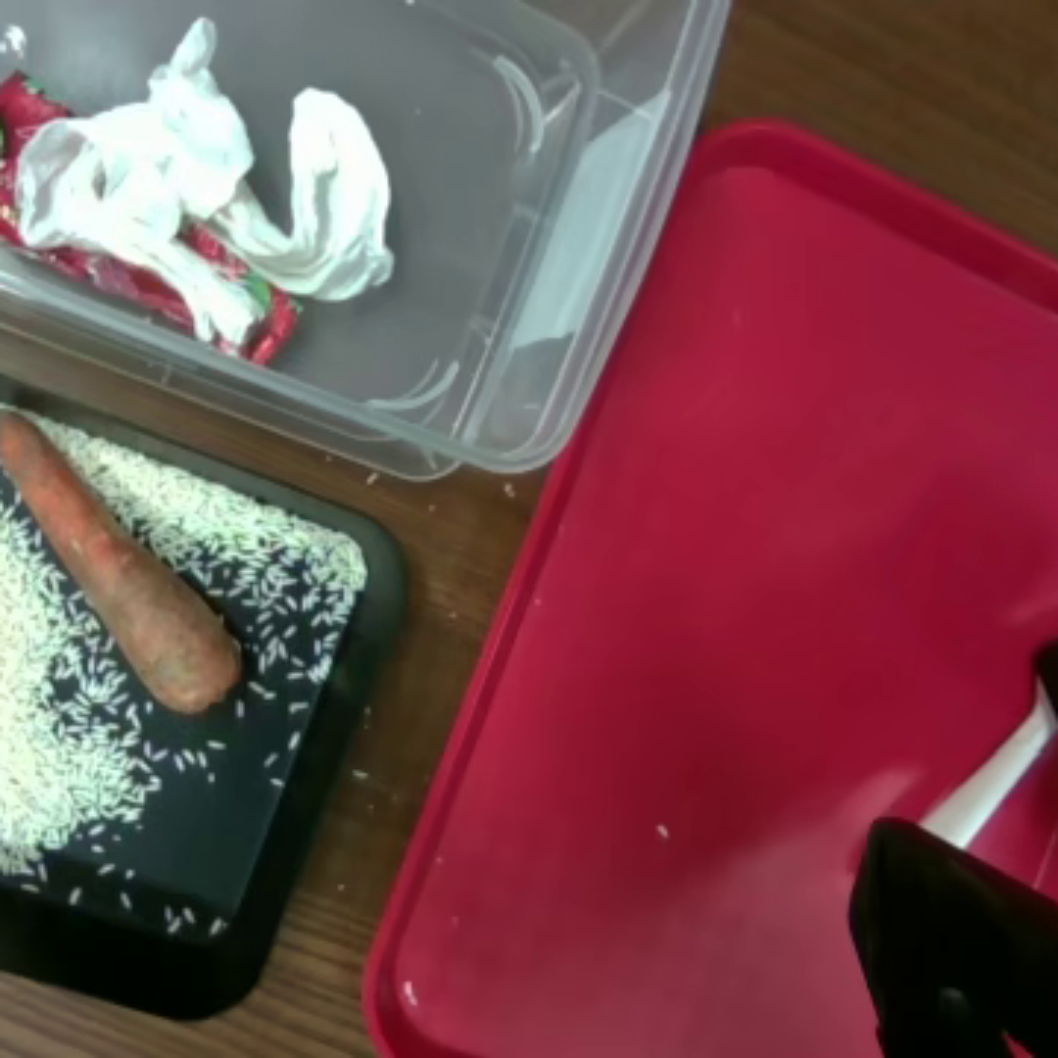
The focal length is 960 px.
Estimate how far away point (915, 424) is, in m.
0.405
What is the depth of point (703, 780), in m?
0.393
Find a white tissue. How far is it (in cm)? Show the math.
Pixel: (133, 171)
Edges: (93, 118), (374, 284)
Size in pixels = √((374 - 93)² + (284 - 118)²) = 326 px
Physical size ≈ 10.9 cm
Depth = focal length · physical size / size in pixels = 960 · 10.9 / 326 = 32.1 cm
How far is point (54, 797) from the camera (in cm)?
35.0
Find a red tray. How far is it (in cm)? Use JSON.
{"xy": [903, 468], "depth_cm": 40.5}
